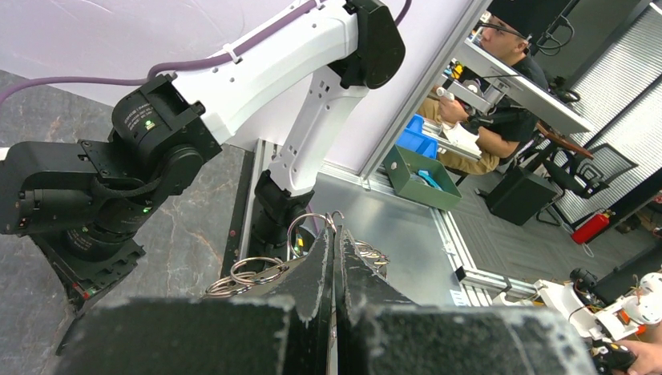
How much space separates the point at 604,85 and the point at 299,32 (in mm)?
4901

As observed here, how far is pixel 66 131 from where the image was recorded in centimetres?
61.8

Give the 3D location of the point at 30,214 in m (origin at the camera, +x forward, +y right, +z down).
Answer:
(0.255, -0.219, 0.020)

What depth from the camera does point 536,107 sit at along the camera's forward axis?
86.3cm

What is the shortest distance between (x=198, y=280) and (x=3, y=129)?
40.4 cm

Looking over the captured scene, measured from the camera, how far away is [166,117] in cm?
29.2

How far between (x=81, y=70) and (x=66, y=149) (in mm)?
565

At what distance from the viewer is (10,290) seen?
410 millimetres

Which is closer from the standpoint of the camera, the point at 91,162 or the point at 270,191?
the point at 91,162

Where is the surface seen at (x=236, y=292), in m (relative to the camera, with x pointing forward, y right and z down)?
(0.512, -0.139, 0.155)

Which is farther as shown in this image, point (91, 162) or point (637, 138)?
point (637, 138)

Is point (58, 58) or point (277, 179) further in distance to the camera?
point (58, 58)

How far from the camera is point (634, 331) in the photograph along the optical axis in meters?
0.685

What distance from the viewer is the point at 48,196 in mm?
265

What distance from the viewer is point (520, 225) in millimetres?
3221

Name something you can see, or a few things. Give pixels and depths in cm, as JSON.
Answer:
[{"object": "seated person", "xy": [503, 141], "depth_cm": 150.9}, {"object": "green tray", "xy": [418, 177], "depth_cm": 99.8}]

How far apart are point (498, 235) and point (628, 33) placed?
118.45 inches

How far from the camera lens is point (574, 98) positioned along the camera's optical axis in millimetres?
4010
